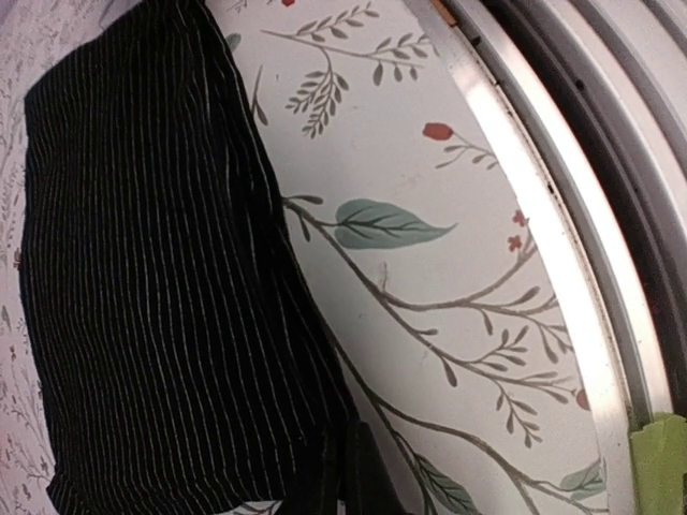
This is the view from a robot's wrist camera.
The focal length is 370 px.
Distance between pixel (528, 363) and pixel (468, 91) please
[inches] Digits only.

3.1

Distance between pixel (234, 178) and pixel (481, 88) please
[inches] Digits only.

3.3

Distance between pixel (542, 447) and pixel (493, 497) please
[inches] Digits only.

0.8

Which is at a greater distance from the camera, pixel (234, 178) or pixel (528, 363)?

pixel (234, 178)

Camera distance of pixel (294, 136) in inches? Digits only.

4.5

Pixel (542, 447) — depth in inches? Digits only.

3.2

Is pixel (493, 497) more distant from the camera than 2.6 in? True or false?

true

